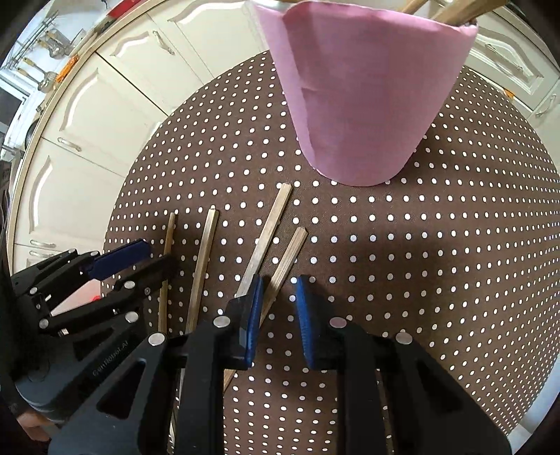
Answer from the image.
The range from the camera to pixel x=282, y=65 is 0.064 m.
The range from the camera to pixel x=330, y=337 is 0.073 m.
The range from the camera to pixel x=370, y=246 is 0.115 m.
The range from the camera to pixel x=244, y=47 is 0.480 m.
The range from the camera to pixel x=154, y=236 is 0.152 m.
The range from the camera to pixel x=133, y=168 is 0.175 m.
Taking depth into account, pixel x=282, y=65 and pixel x=244, y=47 are 0.654 m apart.
Between pixel x=370, y=246 and pixel x=330, y=337, the distance is 0.062 m.
